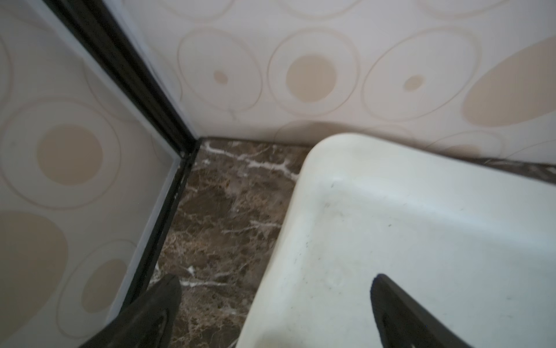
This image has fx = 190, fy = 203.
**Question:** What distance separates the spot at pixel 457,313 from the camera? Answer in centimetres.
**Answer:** It's 19.5 centimetres away.

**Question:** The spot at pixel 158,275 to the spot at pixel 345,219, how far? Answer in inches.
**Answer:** ~9.3 inches

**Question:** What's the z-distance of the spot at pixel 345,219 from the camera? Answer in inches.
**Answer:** Its depth is about 9.6 inches.

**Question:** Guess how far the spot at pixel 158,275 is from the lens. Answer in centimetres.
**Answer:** Roughly 23.5 centimetres.

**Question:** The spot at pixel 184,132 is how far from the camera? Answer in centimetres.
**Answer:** Around 32.8 centimetres.

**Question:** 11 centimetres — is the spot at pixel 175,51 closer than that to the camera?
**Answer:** nope

